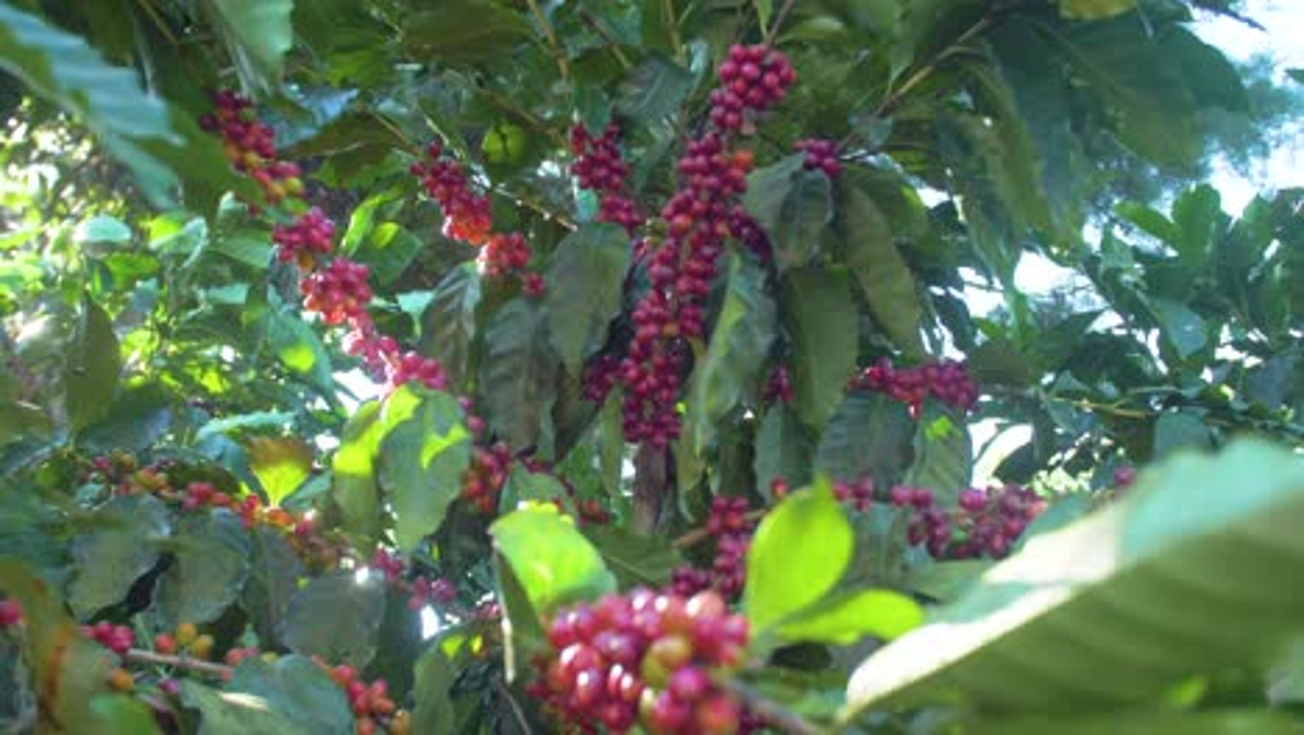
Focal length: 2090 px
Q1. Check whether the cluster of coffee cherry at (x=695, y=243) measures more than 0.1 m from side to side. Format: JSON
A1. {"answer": false}

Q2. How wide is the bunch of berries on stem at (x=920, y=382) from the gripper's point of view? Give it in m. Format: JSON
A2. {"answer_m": 0.04}

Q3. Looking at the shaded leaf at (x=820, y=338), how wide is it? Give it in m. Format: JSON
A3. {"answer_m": 0.05}

